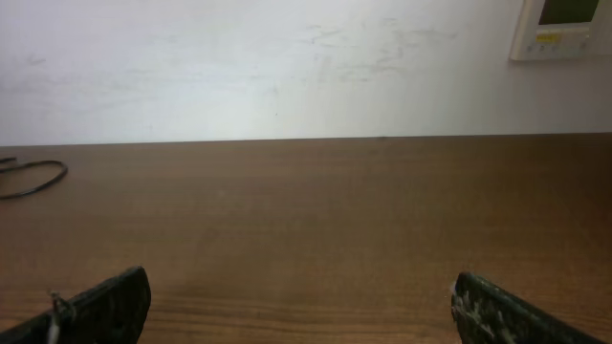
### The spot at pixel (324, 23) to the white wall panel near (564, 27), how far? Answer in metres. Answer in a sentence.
The distance separating the spot at pixel (324, 23) and the white wall panel near (564, 27) is roughly 0.389 m.

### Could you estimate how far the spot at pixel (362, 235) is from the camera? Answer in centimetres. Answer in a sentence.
The spot at pixel (362, 235) has a depth from the camera of 36.9 cm.

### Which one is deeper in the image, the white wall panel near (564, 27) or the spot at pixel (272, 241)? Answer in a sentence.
Out of the spot at pixel (272, 241) and the white wall panel near (564, 27), the one further from the camera is the white wall panel near (564, 27).

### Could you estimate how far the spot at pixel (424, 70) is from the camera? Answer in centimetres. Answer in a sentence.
In camera coordinates, the spot at pixel (424, 70) has a depth of 55.5 cm.

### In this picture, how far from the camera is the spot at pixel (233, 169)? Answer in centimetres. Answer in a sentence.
The estimated depth of the spot at pixel (233, 169) from the camera is 52.7 cm.

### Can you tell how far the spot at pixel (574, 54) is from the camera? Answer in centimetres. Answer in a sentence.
The estimated depth of the spot at pixel (574, 54) from the camera is 52.1 cm.

